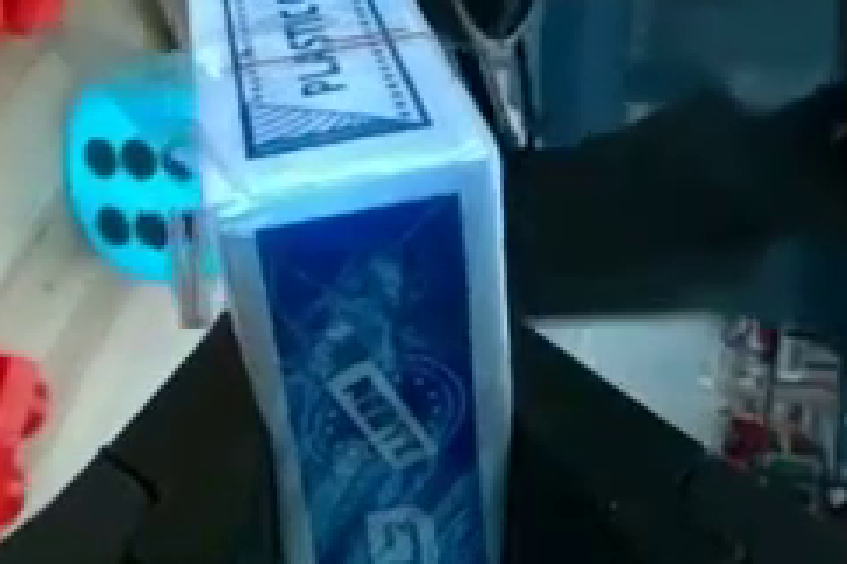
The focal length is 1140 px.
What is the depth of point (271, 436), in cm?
7.8
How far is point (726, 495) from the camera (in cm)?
6.8
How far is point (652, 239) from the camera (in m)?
0.165
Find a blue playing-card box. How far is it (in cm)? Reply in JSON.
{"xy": [341, 324], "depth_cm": 7.5}
